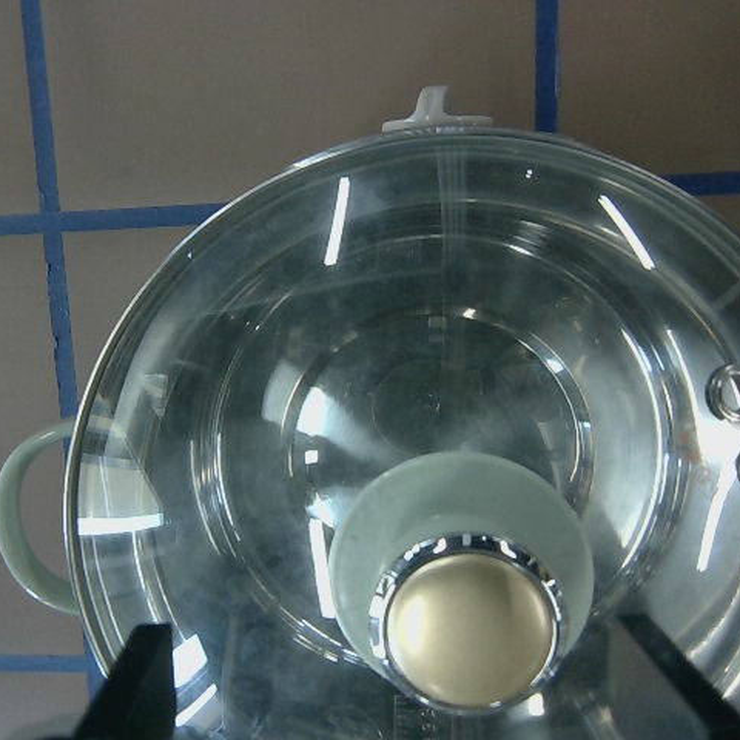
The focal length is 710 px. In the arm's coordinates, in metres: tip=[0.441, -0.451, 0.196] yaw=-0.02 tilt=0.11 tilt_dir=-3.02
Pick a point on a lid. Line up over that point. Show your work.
Lid: pixel (376, 315)
Spot straight below the gripper: (387, 632)
Gap right in the picture: about -0.007 m
Gap up in the picture: about 0.067 m
Picture right, in the arm's axes = (cos(yaw), sin(yaw)) = (cos(-0.02), sin(-0.02)) = (1.000, -0.020)
Picture up, in the arm's axes = (-sin(yaw), cos(yaw)) = (0.020, 1.000)
Move = gap right * picture right + gap up * picture up = -0.007 * (1.000, -0.020) + 0.067 * (0.020, 1.000) = (-0.006, 0.067) m
Target = tip + move = (0.441, -0.451) + (-0.006, 0.067) = (0.435, -0.384) m
Length of the move = sqrt((-0.006)^2 + 0.067^2) = 0.067 m
Already lined up (within 0.02 m)? 0.067 >= 0.02, so no
